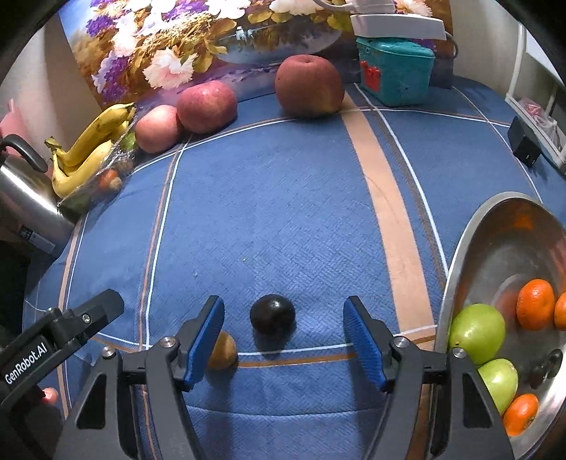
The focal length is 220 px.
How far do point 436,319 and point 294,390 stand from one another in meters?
0.101

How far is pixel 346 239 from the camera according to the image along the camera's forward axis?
14.5 centimetres

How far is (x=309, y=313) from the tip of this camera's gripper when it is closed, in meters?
0.018

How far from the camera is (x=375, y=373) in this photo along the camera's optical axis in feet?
0.213

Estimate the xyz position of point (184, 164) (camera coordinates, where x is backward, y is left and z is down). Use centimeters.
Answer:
(-22.0, 11.2, -9.1)

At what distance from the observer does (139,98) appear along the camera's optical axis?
226mm

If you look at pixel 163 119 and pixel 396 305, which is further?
pixel 163 119

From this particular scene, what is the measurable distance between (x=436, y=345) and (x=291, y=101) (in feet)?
0.768

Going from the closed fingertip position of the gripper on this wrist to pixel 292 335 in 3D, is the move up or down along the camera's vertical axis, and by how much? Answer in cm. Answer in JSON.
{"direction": "down", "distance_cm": 2.1}

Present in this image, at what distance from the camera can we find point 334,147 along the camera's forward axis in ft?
0.600

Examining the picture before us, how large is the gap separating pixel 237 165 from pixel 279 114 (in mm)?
91

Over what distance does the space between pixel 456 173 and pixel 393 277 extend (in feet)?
0.415

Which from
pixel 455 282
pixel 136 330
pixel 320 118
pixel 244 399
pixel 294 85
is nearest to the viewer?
pixel 455 282

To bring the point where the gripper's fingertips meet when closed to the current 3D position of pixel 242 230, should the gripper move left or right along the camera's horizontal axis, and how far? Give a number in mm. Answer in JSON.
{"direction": "left", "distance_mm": 32}

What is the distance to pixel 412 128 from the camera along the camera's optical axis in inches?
6.94

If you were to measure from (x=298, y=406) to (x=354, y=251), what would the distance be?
0.109 metres

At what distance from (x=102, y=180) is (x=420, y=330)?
1.275 feet

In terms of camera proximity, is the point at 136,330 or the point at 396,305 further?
the point at 136,330

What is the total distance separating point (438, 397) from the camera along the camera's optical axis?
66 millimetres

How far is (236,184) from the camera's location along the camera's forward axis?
18.7 cm

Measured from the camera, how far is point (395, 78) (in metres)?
0.163

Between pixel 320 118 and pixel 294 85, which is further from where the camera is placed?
pixel 320 118

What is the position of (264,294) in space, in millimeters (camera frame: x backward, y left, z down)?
(-142, 12, 34)

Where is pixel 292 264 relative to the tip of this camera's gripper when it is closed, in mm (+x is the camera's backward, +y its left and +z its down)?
(-17, -6, -22)

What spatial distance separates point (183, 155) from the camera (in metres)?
0.229

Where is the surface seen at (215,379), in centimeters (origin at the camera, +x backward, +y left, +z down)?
(-12.3, 4.6, 9.3)

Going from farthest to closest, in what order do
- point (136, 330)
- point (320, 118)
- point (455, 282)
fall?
point (320, 118) > point (136, 330) > point (455, 282)
